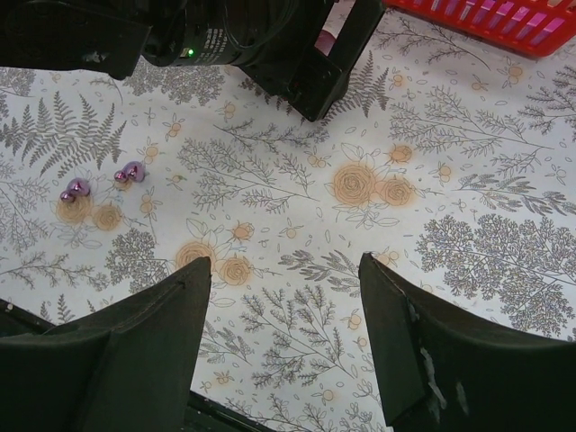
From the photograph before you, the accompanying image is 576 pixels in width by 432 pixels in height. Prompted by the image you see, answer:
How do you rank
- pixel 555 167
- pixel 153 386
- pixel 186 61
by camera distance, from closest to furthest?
pixel 153 386 → pixel 186 61 → pixel 555 167

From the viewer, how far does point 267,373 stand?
1.040ft

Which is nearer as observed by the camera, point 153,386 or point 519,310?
point 153,386

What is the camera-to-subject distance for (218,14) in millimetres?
198

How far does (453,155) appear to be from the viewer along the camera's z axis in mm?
343

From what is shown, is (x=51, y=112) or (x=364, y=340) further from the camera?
(x=51, y=112)

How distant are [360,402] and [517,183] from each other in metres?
0.25

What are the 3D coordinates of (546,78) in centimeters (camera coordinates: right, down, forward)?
(25.9, -14.2, 35.0)

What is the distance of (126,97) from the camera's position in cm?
39.0

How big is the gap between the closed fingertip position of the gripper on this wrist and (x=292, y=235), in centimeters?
19.2

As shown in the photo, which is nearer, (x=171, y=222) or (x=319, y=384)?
(x=319, y=384)

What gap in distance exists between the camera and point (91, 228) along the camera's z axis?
36.1cm

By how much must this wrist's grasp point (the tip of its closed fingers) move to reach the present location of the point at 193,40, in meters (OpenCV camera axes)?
(-0.051, -0.119, 0.046)

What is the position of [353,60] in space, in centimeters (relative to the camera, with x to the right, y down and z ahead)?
(4.9, -12.0, 26.6)

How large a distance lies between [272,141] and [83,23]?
0.725ft

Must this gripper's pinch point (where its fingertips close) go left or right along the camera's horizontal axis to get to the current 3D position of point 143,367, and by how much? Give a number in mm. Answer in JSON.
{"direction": "left", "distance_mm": 32}

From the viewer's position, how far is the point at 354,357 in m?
0.31

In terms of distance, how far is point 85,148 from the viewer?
381 mm

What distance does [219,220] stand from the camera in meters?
0.35

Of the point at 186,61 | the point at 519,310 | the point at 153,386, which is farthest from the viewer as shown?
the point at 519,310

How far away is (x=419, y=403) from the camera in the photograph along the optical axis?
0.08m

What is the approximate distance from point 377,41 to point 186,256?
0.984ft

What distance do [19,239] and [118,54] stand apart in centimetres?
29.2

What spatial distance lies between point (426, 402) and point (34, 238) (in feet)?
1.35

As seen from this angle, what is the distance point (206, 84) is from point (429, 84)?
0.24 meters

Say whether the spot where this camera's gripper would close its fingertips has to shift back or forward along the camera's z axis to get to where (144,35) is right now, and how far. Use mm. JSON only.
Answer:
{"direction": "forward", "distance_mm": 22}

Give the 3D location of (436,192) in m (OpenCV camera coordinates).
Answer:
(0.142, -0.027, 0.337)
